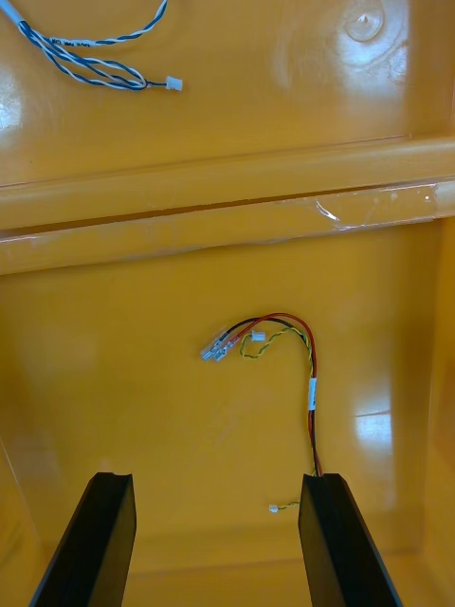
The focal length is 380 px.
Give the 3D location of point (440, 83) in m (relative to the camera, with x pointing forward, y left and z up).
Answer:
(0.195, -0.116, 0.116)

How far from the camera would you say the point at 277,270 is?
0.738ft

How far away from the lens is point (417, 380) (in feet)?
0.823

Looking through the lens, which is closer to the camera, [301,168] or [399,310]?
[301,168]

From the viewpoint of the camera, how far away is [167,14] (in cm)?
18.3

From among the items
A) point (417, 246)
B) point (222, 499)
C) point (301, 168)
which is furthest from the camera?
point (222, 499)

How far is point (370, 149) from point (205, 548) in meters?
0.306

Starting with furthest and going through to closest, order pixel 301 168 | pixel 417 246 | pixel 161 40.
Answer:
pixel 417 246 → pixel 161 40 → pixel 301 168

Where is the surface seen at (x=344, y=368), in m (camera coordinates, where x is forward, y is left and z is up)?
(0.247, -0.083, -0.043)

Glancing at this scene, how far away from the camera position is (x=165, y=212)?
151mm

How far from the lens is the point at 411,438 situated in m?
0.266

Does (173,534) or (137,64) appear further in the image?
(173,534)

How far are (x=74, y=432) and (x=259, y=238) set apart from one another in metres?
0.197

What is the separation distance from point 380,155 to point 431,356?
0.156 m

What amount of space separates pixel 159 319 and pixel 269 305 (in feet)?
0.225

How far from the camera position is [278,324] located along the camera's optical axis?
0.773 ft

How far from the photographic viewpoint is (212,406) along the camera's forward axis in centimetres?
25.4

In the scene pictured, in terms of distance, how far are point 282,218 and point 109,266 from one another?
11.6cm

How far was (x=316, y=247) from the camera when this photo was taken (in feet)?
0.724

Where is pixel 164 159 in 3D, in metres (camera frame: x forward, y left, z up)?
(0.205, 0.030, 0.079)

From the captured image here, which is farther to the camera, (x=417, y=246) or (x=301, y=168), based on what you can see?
(x=417, y=246)

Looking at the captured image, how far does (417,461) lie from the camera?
272 millimetres
